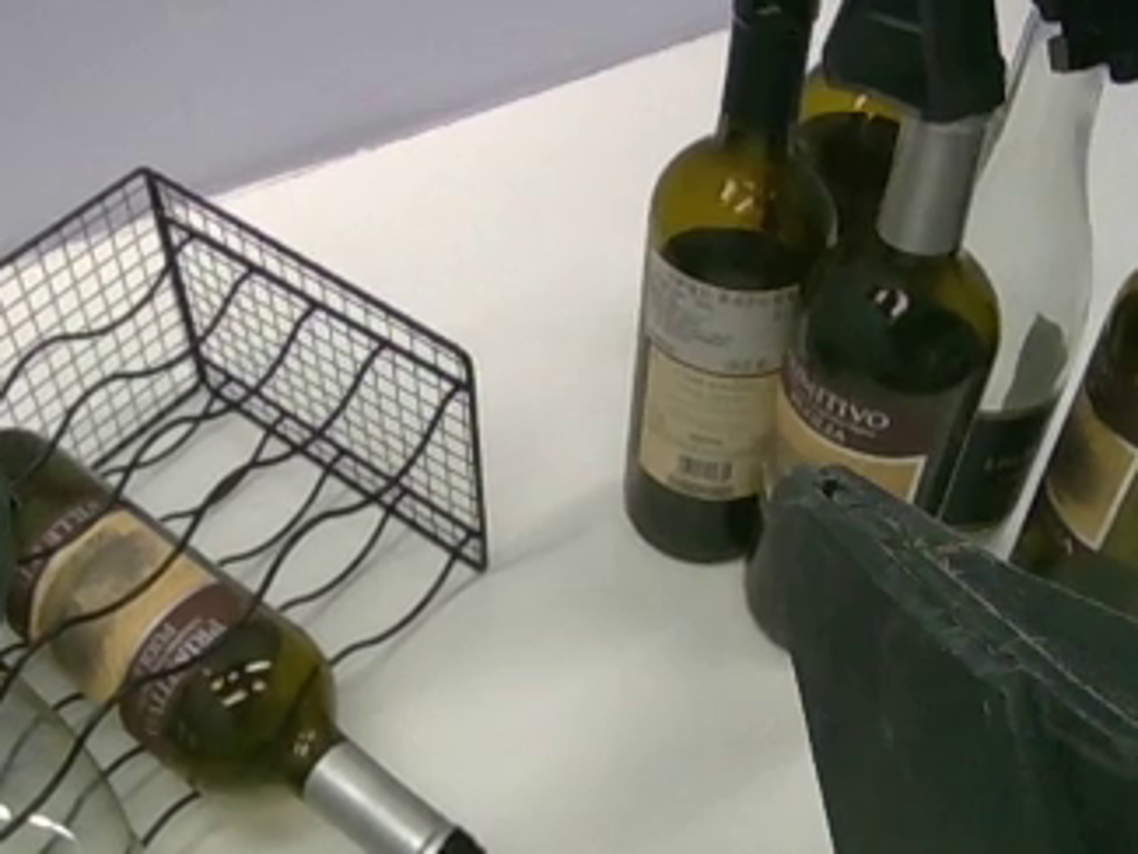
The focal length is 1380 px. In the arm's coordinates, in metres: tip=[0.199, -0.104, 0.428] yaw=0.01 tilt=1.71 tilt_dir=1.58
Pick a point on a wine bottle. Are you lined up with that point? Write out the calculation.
Wine bottle: pixel (159, 638)
Where the gripper would land if lowered vertically: below the image
Error right in the image ≈ -0.115 m
Error up in the image ≈ 0.212 m
Image right, in the arm's axes = (cos(yaw), sin(yaw)) = (cos(0.01), sin(0.01)) = (1.000, 0.010)
Image up, in the arm's axes = (-sin(yaw), cos(yaw)) = (-0.010, 1.000)
Move = error right * image right + error up * image up = -0.115 * (1.000, 0.010) + 0.212 * (-0.010, 1.000) = (-0.117, 0.211) m
New position = tip + move = (0.199, -0.104) + (-0.117, 0.211) = (0.082, 0.107) m
Length of the move = sqrt((-0.117)^2 + 0.211^2) = 0.241 m
Lined up (within 0.02 m)? 0.241 >= 0.02, so no
